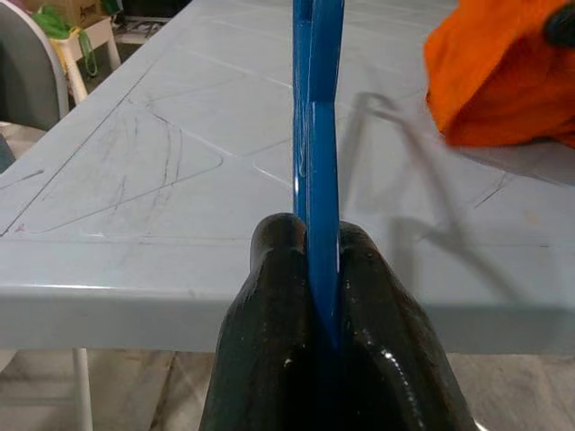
What's the straight distance from the blue bar at [316, 135] over to the surface at [73, 298]? A rough figure will do. -> About 116 mm
Tell me the distance between the camera and the surface at [446, 68]. A rough figure will do. -> About 243 mm
Would you say the surface at [73, 298] or the blue bar at [316, 135] is farther from the camera? -> The surface at [73, 298]
distance from camera to the surface at [19, 68]? A rough figure will do. -> About 556 mm
What distance is the surface at [462, 149] from the camera at? A rough figure will do. -> About 247 mm
400 mm — is the surface at [526, 121] closer than that to the camera? Reply YES or NO. -> YES
